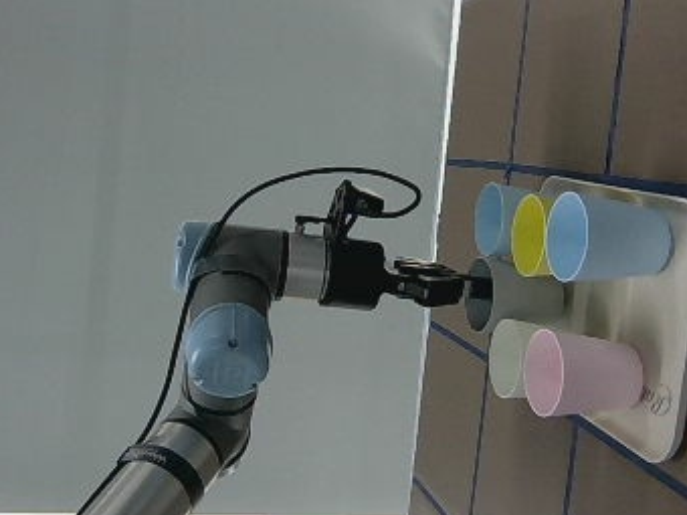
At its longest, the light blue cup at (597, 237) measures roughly 10 cm.
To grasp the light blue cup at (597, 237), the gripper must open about 7 cm.
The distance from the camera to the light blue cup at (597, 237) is 77 cm.
